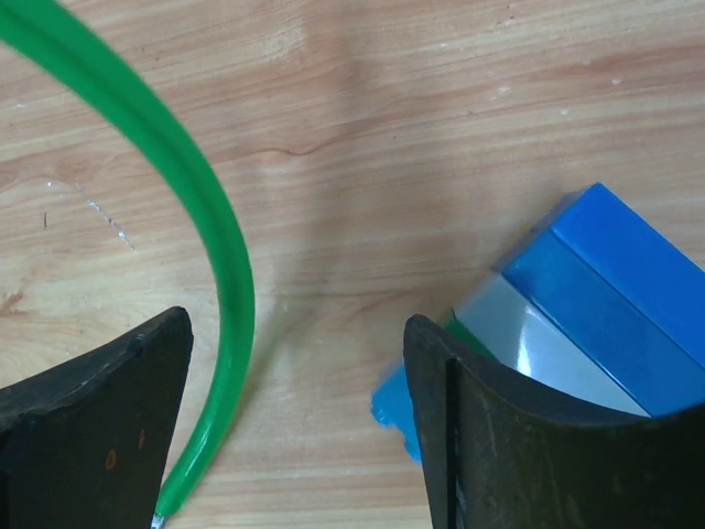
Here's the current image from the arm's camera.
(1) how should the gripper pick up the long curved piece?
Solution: Grip it gently around the middle and lift slowly, since it's long and thin and could swing or twist.
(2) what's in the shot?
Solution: A curved green tube-like item and a blue and white blocky object on a wood-grain surface, with two dark gripper fingers at the bottom.
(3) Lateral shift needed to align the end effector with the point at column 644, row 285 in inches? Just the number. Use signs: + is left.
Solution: -3.9
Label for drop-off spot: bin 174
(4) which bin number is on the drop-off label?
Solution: Bin 174
